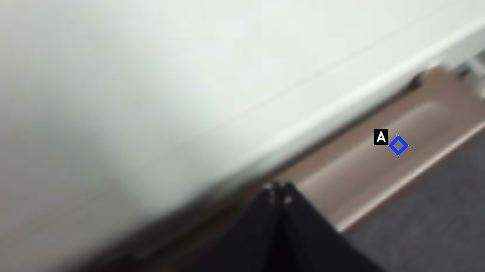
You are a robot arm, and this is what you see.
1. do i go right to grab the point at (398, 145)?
yes
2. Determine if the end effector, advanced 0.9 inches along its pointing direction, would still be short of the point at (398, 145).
yes
